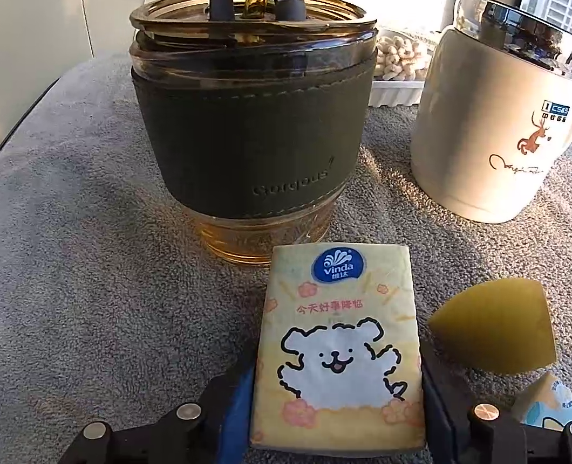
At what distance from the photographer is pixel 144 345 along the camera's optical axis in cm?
12.8

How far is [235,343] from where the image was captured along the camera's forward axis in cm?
12.9

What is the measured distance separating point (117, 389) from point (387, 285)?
0.116m

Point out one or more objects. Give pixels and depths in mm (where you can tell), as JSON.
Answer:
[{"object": "lidded white mug", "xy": [495, 134], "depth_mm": 131}, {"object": "white snack tray", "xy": [398, 70], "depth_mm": 280}, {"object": "glass tumbler", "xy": [252, 134]}, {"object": "mustard egg-shaped sponge", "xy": [495, 331], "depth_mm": 97}, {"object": "yellow tissue pack", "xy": [339, 345], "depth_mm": 98}, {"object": "towel-covered round table", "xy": [69, 296], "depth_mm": 146}]

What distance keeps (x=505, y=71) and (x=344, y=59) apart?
0.086 m

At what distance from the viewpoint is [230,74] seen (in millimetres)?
80

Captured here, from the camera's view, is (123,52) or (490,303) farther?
(123,52)

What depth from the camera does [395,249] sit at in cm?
11.8

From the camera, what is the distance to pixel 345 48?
0.275 feet

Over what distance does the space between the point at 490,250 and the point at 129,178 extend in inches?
8.85

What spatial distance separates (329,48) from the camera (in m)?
0.081

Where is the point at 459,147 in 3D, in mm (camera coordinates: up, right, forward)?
(45, 86, 149)

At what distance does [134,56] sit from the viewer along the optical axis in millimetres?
90

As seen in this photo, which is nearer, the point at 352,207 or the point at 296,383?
the point at 296,383

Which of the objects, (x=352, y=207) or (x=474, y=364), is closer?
(x=474, y=364)

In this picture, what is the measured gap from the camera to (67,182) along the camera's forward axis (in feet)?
0.689

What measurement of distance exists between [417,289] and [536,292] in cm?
5.7

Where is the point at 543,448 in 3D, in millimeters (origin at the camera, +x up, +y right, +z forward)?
(-52, 61, 49)
